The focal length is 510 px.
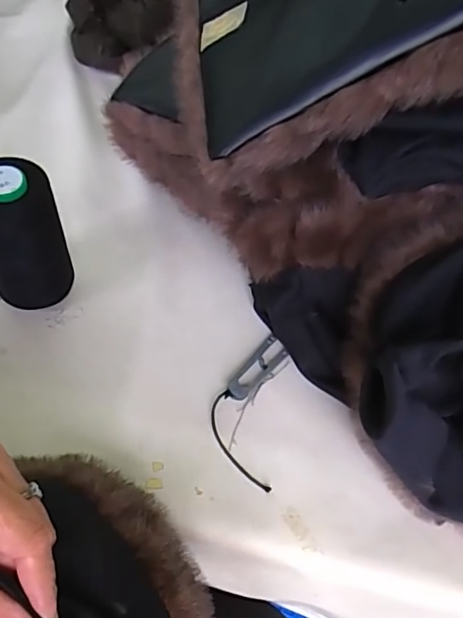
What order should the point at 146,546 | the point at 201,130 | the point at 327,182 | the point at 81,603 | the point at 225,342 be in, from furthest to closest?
the point at 225,342
the point at 327,182
the point at 201,130
the point at 146,546
the point at 81,603

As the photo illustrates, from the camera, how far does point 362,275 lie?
0.36 metres

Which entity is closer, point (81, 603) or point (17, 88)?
point (81, 603)

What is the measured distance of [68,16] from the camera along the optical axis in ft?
2.12

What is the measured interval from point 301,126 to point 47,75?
1.335 ft

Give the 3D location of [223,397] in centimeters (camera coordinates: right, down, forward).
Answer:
(-0.7, 7.1, 38.9)

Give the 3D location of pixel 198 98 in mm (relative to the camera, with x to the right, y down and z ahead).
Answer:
(-23, -131, 344)

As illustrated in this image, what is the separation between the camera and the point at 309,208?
0.38 meters

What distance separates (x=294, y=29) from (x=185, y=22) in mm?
105

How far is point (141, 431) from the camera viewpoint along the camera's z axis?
1.196 feet

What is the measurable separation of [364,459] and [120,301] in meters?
0.24

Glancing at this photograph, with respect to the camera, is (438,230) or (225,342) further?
(225,342)

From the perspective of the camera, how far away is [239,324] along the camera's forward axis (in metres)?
0.43

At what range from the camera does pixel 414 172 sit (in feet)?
1.19

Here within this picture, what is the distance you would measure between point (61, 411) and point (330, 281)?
222 millimetres

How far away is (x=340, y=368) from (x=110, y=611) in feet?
0.73

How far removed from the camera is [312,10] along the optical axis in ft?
1.09

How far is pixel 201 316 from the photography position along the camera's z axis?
0.43 m

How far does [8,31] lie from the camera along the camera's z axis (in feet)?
2.14

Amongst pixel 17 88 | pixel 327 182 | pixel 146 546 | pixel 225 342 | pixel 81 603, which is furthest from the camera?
pixel 17 88

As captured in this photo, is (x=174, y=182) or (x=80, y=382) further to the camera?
(x=174, y=182)

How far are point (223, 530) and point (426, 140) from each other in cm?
28.6

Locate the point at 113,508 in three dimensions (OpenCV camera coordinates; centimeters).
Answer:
(-6.9, 11.8, 27.8)
